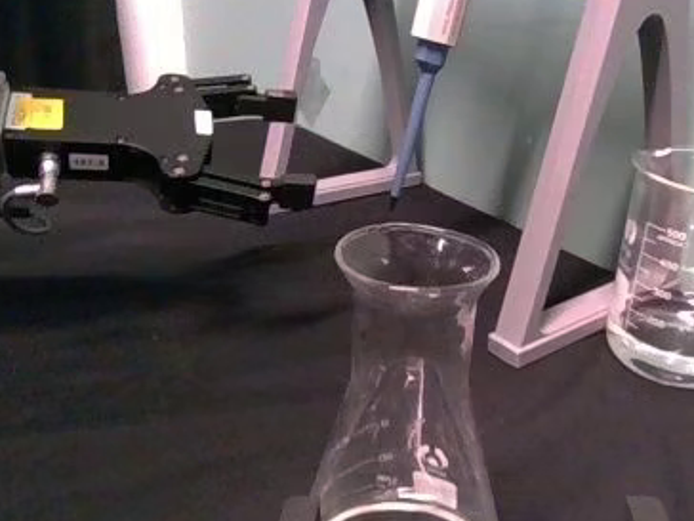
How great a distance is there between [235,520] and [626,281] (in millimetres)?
245

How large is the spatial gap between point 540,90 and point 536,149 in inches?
1.81

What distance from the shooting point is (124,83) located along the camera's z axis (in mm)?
1074

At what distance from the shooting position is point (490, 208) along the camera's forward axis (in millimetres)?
639

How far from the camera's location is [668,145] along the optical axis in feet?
1.432

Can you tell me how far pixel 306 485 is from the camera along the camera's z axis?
0.332 m

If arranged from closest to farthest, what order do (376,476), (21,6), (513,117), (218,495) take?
1. (376,476)
2. (218,495)
3. (513,117)
4. (21,6)

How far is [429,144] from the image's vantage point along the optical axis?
2.272 feet

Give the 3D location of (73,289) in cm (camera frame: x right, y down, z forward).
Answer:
(-17.2, 1.9, 50.0)

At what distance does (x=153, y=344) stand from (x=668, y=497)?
28.6cm

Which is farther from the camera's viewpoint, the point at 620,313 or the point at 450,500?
the point at 620,313

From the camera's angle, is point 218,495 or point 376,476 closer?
point 376,476

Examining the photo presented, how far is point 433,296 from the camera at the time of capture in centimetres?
18.8

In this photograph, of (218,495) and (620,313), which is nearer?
(218,495)

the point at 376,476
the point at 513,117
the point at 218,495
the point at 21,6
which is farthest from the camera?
the point at 21,6

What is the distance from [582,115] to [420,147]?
0.327 metres

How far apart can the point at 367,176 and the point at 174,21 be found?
0.536 m

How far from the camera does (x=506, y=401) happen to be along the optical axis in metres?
0.392

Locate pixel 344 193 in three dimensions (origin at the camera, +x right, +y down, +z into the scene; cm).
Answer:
(-0.1, -5.8, 66.0)

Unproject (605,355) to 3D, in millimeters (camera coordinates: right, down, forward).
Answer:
(155, 57, 434)

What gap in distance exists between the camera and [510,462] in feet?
1.141

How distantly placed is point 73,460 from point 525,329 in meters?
0.238

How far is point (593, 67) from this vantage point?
1.233 feet
